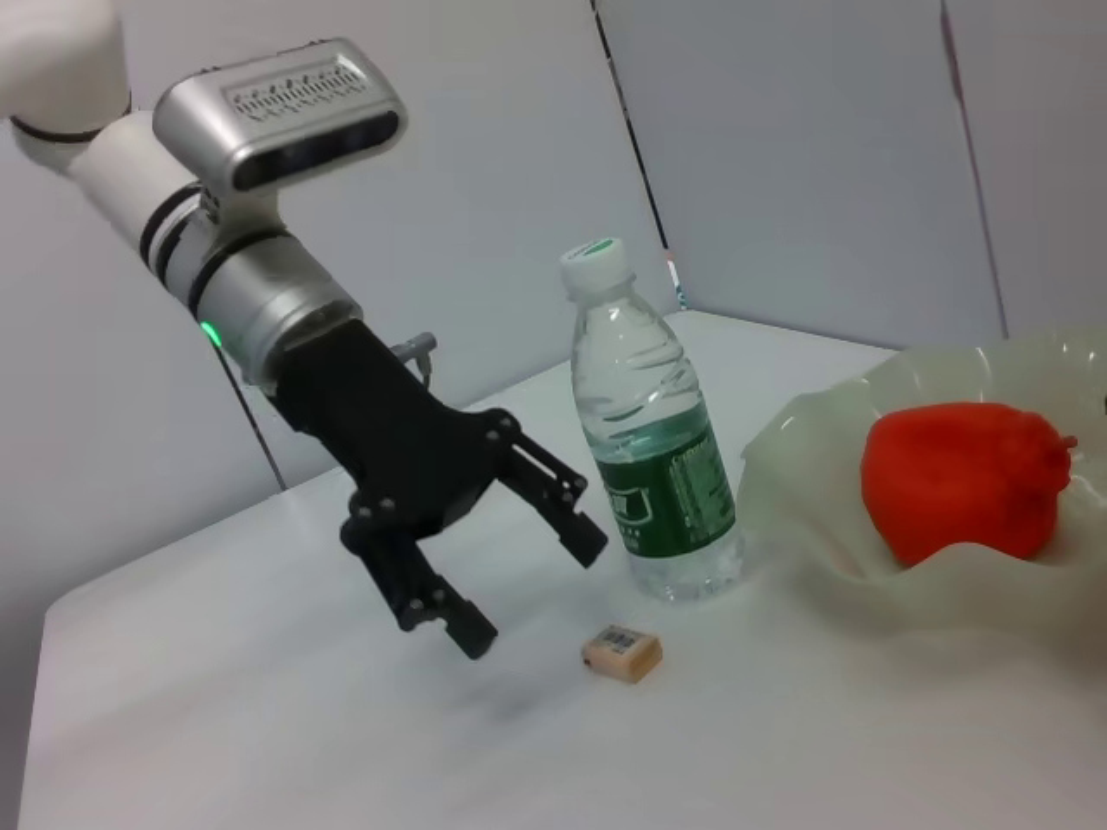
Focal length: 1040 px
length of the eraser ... 4 centimetres
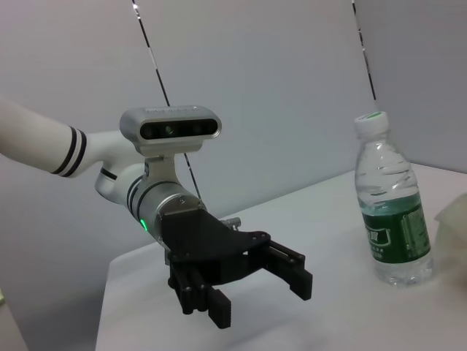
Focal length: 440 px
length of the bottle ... 18 centimetres
